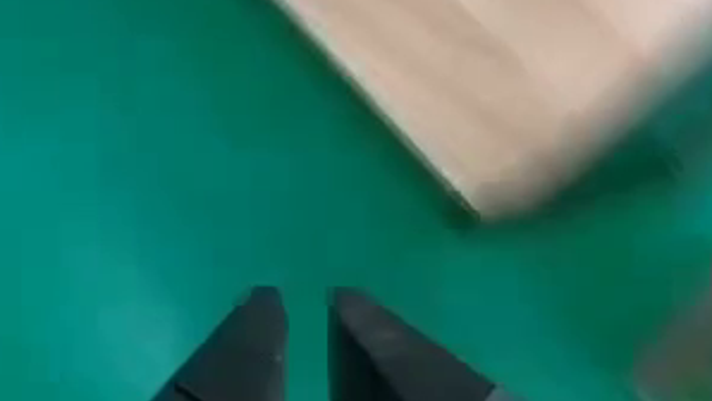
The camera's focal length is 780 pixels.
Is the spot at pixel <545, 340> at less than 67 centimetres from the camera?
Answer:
Yep.
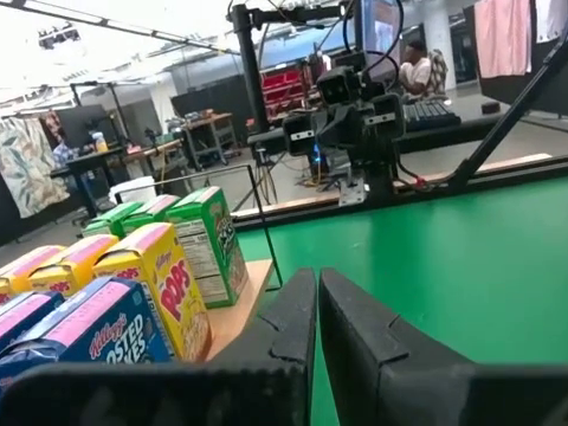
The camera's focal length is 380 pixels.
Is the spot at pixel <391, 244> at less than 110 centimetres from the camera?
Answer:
Yep.
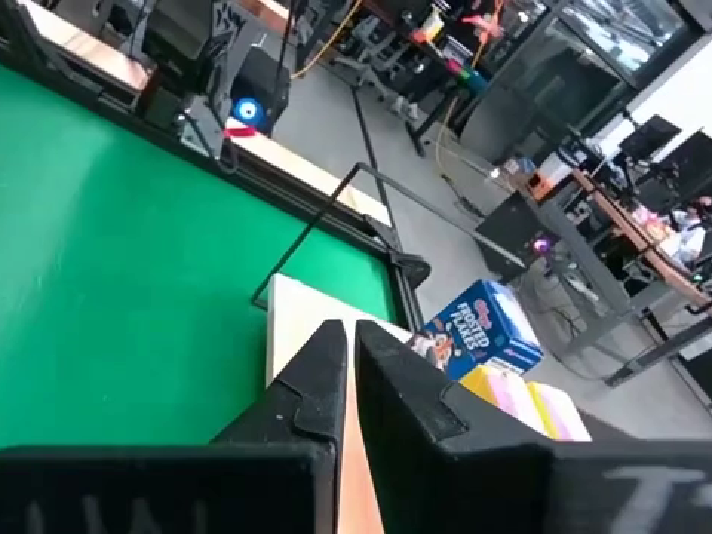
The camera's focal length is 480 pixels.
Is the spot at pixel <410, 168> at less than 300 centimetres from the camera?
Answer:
Nope.
